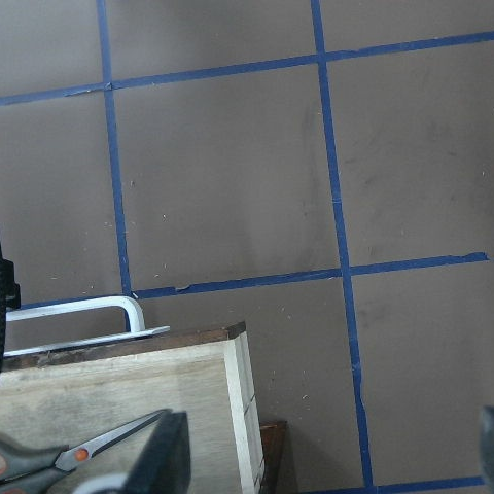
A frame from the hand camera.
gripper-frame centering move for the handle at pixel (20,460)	246 mm left, 146 mm down
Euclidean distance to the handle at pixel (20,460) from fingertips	364 mm
